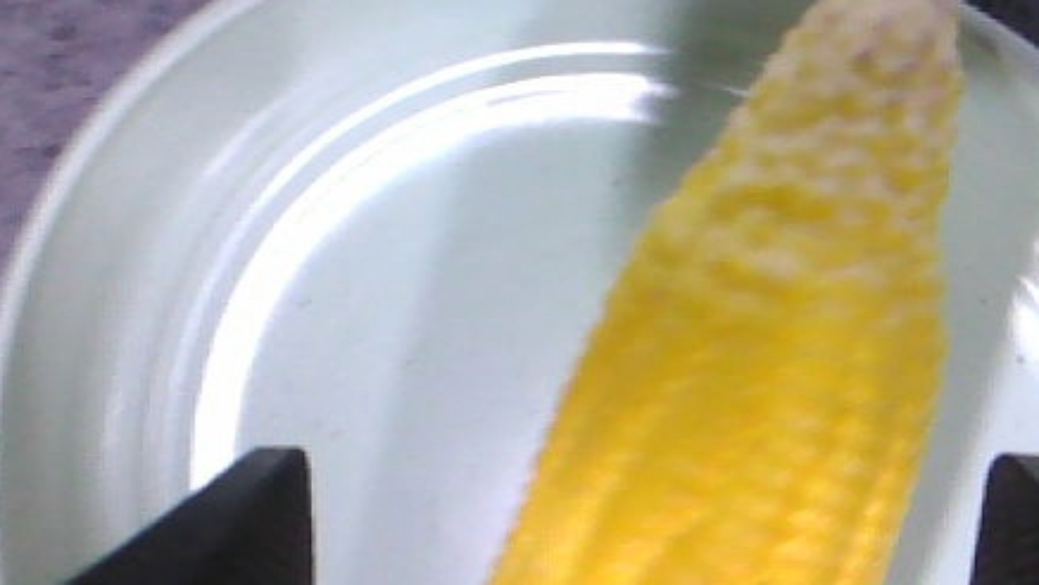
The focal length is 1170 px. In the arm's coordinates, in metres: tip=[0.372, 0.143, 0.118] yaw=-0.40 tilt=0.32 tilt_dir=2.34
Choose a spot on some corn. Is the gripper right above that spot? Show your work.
Corn: at (747, 448)
Going straight down, the gripper lands at: (660, 525)
Gap right in the picture ≈ 0.008 m
Gap up in the picture ≈ 0.008 m
Picture right, in the arm's axes = (cos(yaw), sin(yaw)) = (cos(-0.40), sin(-0.40)) = (0.921, -0.389)
Picture up, in the arm's axes = (-sin(yaw), cos(yaw)) = (0.389, 0.921)
Move = gap right × picture right + gap up × picture up = 0.008 × (0.921, -0.389) + 0.008 × (0.389, 0.921) = (0.010, 0.004) m
Goal = tip + move = (0.372, 0.143) + (0.010, 0.004) = (0.382, 0.147) m
Length of the move = √(0.010² + 0.004²) = 0.011 m
Lined up (within 0.02 m)? 0.011 < 0.02, so yes
